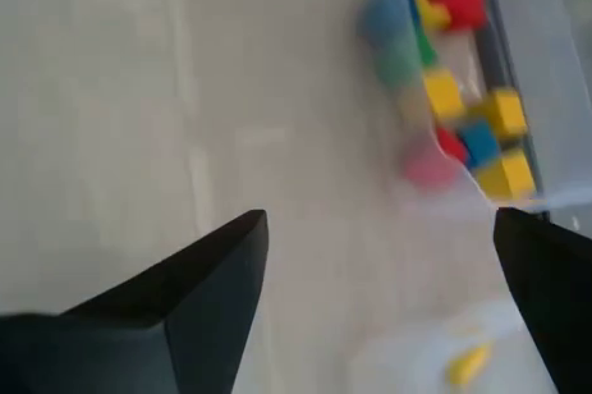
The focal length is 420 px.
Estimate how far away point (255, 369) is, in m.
0.220
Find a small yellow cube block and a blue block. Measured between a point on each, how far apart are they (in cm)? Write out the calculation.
Small yellow cube block: at (500, 110), depth ≈ 32.1 cm
Blue block: at (477, 137), depth ≈ 29.8 cm
Difference across the image ≈ 3.4 cm
Depth difference = 32.1 − 29.8 = 2.3 cm
Total distance = √(difference across the image² + depth difference²) = √(3.4² + 2.3²) = 4.1 cm
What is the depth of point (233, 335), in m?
0.082
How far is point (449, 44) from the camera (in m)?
0.362
